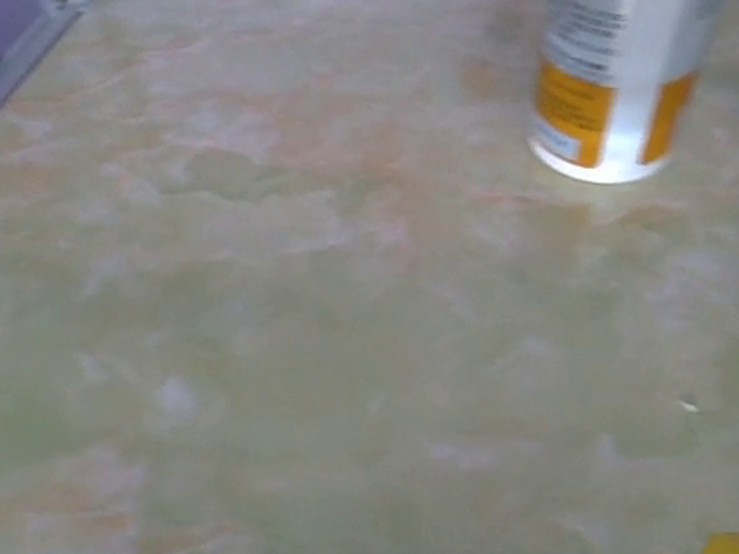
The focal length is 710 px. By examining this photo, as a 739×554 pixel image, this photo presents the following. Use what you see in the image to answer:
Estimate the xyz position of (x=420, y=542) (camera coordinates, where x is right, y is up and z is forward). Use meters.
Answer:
(0.012, -0.063, 0.165)

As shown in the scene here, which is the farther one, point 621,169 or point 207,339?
point 621,169

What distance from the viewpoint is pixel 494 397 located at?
19.1 cm

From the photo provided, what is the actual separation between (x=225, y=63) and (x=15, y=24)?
0.188 metres

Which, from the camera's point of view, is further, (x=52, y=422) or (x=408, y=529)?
(x=52, y=422)

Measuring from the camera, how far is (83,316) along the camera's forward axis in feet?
0.719

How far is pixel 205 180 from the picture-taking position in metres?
0.263

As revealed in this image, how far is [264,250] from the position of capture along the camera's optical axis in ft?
0.771

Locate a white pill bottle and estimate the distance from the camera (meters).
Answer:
(630, 24), 0.205 meters

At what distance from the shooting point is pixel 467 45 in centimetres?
31.6

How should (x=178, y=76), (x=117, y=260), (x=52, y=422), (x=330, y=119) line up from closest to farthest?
(x=52, y=422) < (x=117, y=260) < (x=330, y=119) < (x=178, y=76)

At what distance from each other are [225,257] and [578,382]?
118 millimetres

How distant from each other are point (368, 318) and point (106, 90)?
0.588 ft

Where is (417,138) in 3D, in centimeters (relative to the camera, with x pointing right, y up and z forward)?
(1.8, 5.2, 27.2)

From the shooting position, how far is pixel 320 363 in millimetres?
202

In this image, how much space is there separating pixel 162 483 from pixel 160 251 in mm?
87

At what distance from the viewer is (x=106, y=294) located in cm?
22.5

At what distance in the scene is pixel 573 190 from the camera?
0.809ft
